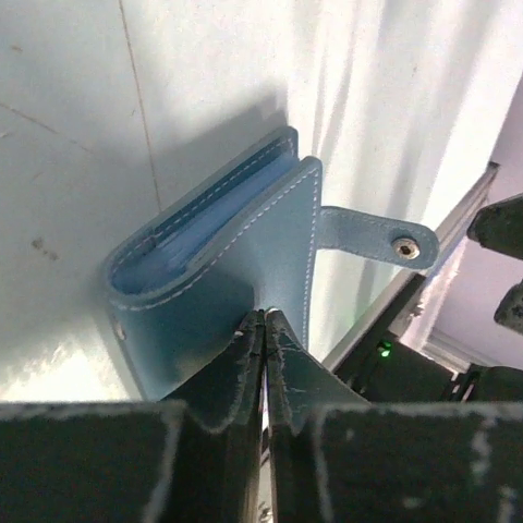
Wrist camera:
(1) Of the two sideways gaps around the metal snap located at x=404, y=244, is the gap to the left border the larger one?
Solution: yes
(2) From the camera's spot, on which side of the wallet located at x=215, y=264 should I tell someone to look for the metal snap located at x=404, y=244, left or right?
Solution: right
